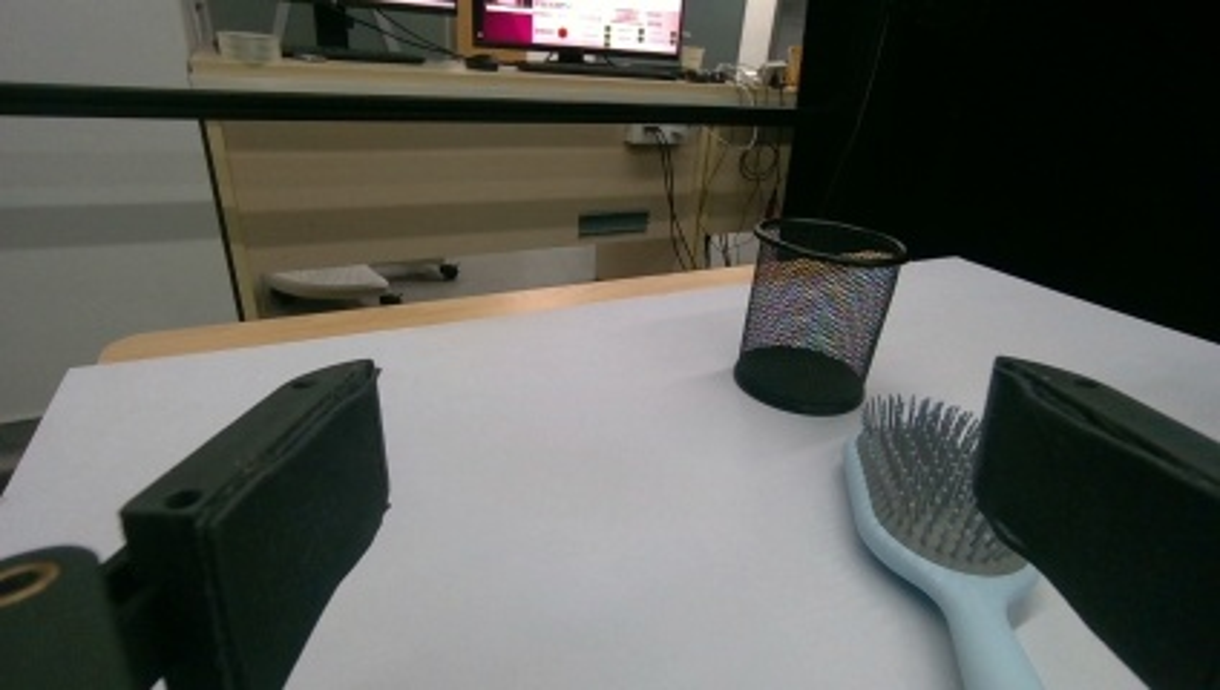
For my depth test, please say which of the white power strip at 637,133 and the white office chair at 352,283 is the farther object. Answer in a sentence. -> The white office chair is deeper.
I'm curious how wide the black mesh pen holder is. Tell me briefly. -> About 7.4 cm.
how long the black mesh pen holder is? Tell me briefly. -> About 12.1 cm, I think.
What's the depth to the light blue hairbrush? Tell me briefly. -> Roughly 27.4 cm.
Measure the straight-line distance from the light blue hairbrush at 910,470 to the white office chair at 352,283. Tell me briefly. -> Around 184.9 cm.
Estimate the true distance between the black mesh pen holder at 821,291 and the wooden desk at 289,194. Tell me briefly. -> Around 125.5 cm, point to point.
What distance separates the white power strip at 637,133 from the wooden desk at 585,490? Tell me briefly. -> Approximately 143.2 cm.
